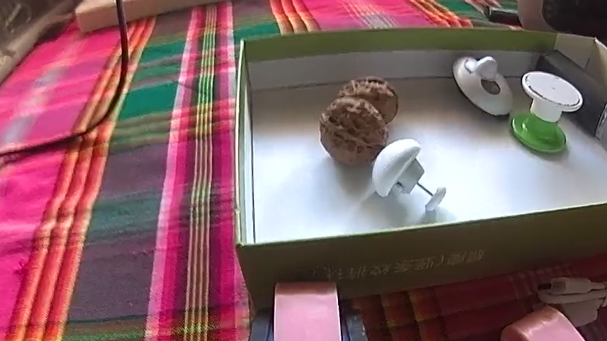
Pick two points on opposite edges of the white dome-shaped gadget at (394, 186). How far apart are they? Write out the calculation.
Physical span ~ 2.0 cm
Opposite edges: (379, 195), (423, 170)
Span in the image = sqrt((423 - 379)**2 + (195 - 170)**2) = 51 px
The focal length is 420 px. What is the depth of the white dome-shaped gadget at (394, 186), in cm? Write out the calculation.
Depth = focal length * physical span / span in the image = 420 * 2.0 / 51 = 16.5 cm
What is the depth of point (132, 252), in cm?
16.5
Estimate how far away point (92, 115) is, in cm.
23.9
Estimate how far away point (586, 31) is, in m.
0.27
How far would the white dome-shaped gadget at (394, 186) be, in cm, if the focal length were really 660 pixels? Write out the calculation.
Depth = focal length * physical span / span in the image = 660 * 2.0 / 51 = 25.9 cm
